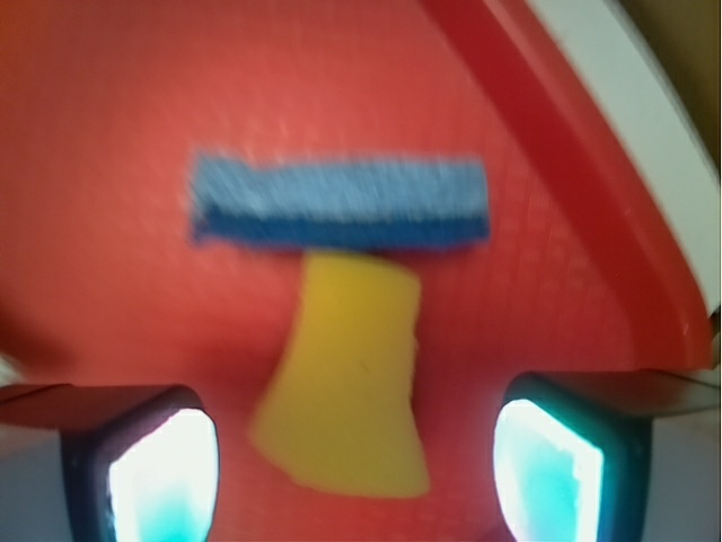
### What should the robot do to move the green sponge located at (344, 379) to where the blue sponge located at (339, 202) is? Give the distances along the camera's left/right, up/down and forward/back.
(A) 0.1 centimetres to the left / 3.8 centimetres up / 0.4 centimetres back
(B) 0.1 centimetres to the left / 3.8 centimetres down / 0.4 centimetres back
(A)

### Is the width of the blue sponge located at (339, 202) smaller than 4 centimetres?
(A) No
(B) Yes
(B)

